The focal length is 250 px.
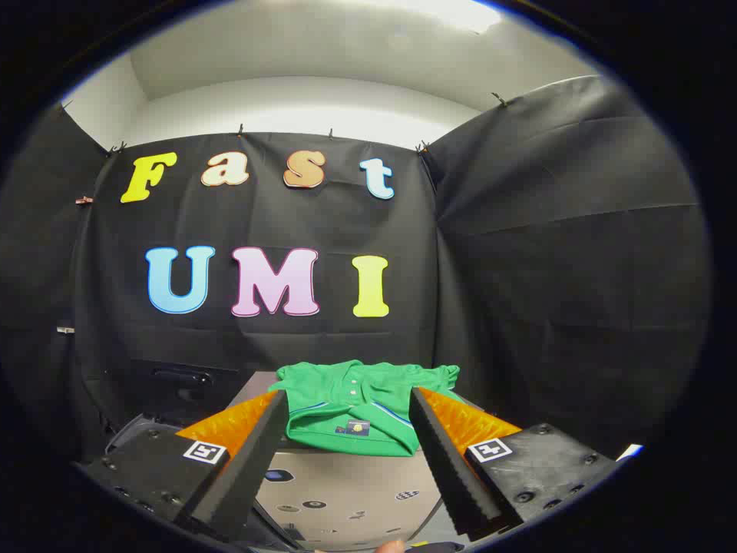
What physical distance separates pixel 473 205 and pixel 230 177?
1059mm

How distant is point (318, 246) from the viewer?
105.6 cm

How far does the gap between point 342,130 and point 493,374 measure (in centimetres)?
154.8

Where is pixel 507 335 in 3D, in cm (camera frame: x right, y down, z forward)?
(48.9, 22.6, 75.8)

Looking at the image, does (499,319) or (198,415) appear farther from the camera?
(499,319)

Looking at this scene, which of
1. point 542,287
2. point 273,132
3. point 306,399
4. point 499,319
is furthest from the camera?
point 273,132

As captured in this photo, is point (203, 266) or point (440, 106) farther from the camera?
point (440, 106)

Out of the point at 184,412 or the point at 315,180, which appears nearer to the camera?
the point at 184,412

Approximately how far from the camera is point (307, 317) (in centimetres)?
98.9

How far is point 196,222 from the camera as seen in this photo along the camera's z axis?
0.866 metres

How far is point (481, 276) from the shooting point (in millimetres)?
891

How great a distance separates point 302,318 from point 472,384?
2.568 feet

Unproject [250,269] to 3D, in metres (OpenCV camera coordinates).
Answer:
(-0.472, -0.034, 0.933)

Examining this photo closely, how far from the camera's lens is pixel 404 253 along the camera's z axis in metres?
1.148

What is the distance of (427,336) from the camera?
1095mm

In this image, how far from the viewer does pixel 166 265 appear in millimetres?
790

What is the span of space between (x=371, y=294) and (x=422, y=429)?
38.81 inches

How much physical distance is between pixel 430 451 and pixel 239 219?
1.097 metres

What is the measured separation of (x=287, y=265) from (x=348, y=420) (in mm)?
834

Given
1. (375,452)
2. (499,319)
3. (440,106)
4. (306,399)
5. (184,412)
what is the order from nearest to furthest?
(375,452)
(306,399)
(184,412)
(499,319)
(440,106)

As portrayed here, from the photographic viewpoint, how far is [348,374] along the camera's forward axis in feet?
1.470

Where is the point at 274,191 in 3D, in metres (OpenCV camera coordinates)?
(-0.415, -0.443, 1.017)

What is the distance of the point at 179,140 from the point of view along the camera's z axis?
85.2 cm
